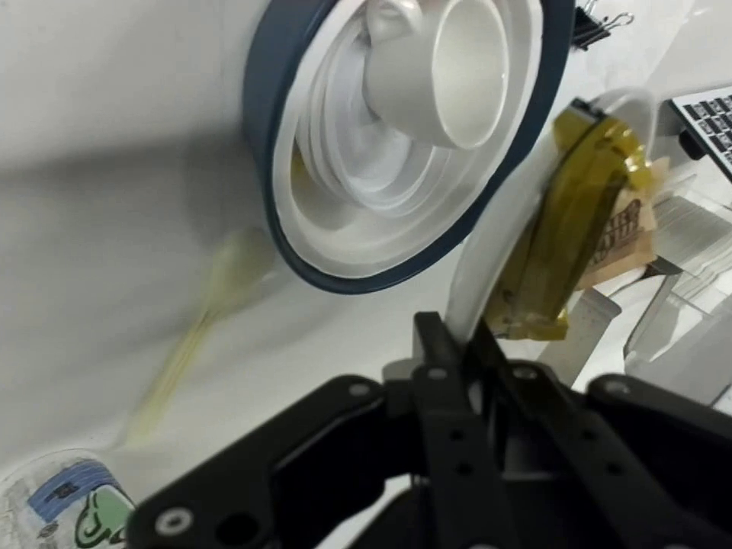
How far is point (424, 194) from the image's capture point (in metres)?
0.30

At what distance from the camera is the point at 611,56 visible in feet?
1.47

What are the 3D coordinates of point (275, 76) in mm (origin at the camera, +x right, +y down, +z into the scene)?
(-31, -67, 190)

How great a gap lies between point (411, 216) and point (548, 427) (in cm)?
21.3

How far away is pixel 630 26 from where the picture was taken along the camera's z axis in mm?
442

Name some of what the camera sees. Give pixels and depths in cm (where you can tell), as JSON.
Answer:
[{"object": "plate", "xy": [501, 229]}, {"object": "yellow packet", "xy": [564, 221]}, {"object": "white cup", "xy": [431, 72], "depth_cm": 21.7}]

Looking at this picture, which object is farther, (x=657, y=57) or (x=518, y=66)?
(x=657, y=57)

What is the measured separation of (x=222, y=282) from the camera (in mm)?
309

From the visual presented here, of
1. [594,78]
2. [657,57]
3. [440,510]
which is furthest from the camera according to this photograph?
[657,57]

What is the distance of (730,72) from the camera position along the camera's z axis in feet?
2.15

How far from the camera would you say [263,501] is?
8.9 cm

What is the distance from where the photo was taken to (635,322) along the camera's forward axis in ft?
2.02

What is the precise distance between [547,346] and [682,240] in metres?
0.29

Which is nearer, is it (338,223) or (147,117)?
(147,117)

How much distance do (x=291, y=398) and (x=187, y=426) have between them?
9.0 cm

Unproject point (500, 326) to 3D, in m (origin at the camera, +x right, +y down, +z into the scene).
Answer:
(0.039, 0.015, 0.163)

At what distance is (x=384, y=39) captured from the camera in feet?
0.71
